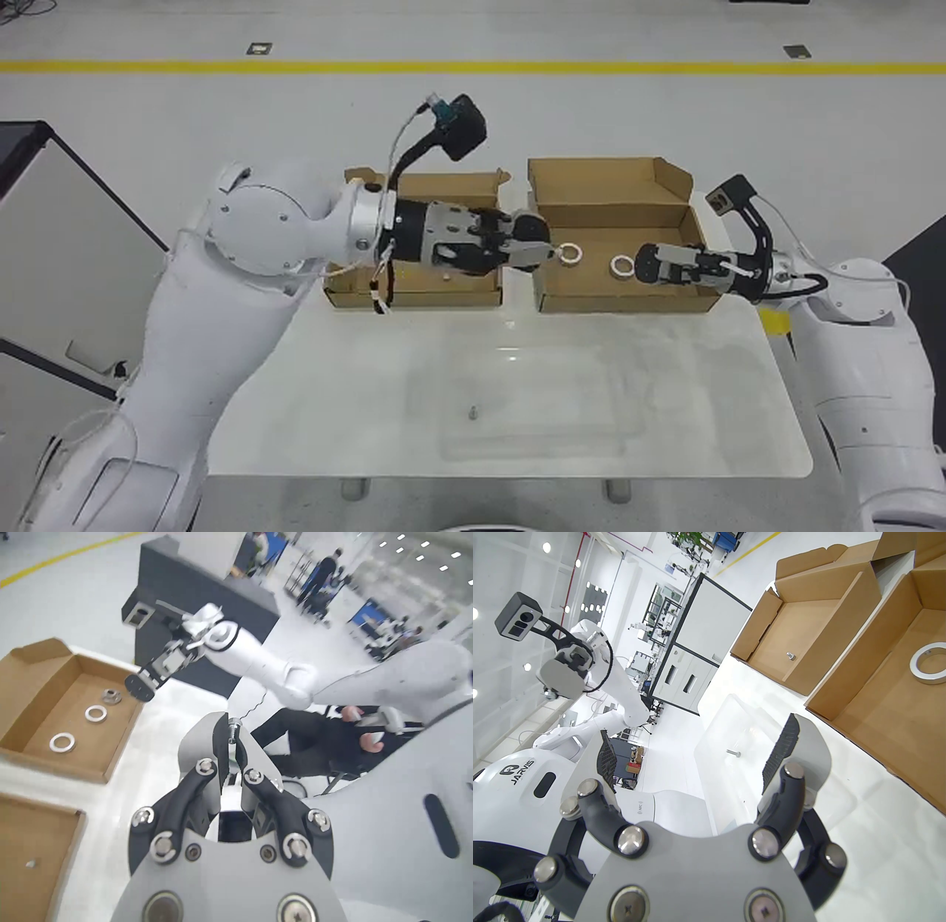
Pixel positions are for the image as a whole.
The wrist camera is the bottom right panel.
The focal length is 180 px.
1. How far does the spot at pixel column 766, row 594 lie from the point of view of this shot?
51.1 cm
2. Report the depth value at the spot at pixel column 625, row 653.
563.8 cm
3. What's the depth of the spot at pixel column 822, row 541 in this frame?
138.4 cm
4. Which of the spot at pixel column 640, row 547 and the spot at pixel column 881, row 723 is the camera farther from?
the spot at pixel column 640, row 547
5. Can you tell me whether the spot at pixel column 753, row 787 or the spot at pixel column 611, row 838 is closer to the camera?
the spot at pixel column 611, row 838
